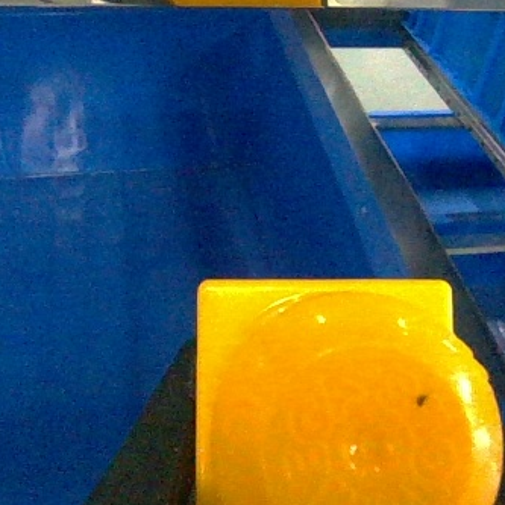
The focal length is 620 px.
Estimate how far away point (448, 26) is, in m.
0.835
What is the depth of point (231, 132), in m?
0.581
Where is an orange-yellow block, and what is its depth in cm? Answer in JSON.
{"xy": [348, 457], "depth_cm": 6.2}
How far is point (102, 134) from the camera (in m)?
0.562
